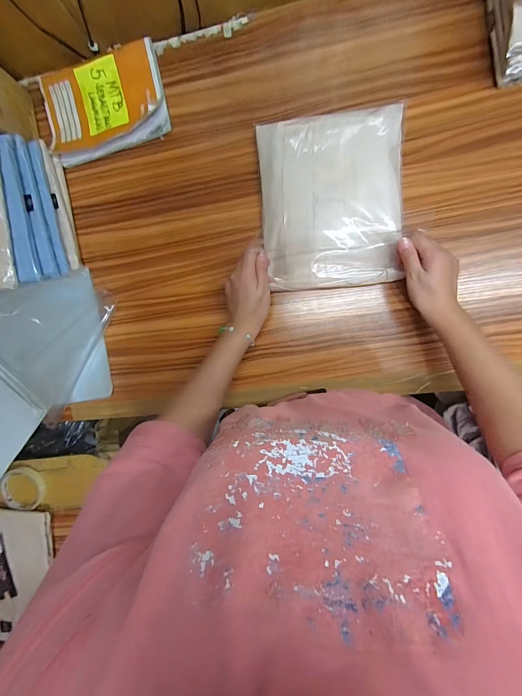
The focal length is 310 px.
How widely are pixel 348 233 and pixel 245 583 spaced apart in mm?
423

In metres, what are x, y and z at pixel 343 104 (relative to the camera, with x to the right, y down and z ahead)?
(0.122, -0.360, 0.454)

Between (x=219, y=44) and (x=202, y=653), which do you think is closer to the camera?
(x=202, y=653)

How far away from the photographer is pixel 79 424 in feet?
2.060

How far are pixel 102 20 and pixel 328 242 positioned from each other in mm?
493

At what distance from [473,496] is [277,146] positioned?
0.480 meters

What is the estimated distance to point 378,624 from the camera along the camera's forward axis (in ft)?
0.510

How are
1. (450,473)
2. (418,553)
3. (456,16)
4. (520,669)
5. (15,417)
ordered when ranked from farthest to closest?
1. (15,417)
2. (456,16)
3. (450,473)
4. (418,553)
5. (520,669)

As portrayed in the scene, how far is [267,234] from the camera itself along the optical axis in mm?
476

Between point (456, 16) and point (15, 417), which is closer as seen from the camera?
point (456, 16)

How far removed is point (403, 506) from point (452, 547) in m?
0.031

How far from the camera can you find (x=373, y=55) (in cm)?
46.0

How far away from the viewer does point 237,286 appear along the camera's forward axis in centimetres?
43.3

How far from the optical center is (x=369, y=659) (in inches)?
5.67

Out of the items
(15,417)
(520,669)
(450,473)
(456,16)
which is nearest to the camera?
(520,669)

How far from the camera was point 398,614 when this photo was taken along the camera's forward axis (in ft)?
0.514

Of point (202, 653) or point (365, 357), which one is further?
point (365, 357)

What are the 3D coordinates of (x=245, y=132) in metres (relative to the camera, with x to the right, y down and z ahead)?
(-0.025, -0.339, 0.484)

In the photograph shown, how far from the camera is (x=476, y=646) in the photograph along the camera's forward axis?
14.4cm

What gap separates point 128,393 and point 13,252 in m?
0.274

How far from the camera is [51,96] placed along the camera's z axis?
51.4cm

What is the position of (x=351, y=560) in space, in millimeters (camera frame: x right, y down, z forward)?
(54, 125, 181)

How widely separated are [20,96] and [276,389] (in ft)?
2.128
